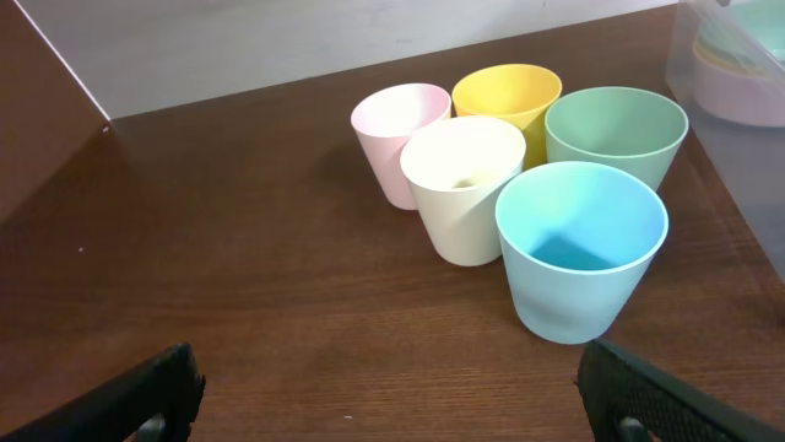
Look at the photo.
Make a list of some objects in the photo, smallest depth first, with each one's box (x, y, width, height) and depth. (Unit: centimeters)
- light blue cup: [496, 162, 172, 182], 24.4 cm
- green cup: [546, 87, 143, 103], 26.0 cm
- white cup: [401, 117, 125, 149], 29.7 cm
- yellow cup: [453, 64, 109, 105], 31.7 cm
- pink cup: [351, 83, 100, 127], 33.8 cm

